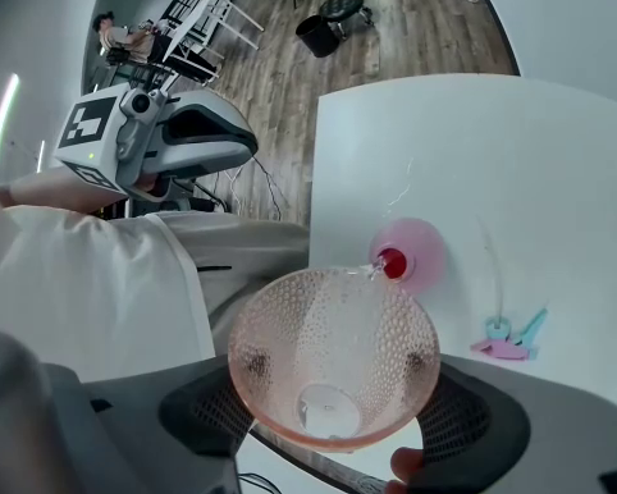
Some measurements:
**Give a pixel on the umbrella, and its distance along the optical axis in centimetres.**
I don't see any umbrella in this image.

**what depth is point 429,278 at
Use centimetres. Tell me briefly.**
Point 429,278 appears at a camera distance of 23.8 centimetres.

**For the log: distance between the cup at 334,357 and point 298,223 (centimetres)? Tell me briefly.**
The straight-line distance between the cup at 334,357 and point 298,223 is 130.9 centimetres.

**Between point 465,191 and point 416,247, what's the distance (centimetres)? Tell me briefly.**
A straight line from point 465,191 to point 416,247 would be 10.6 centimetres long.

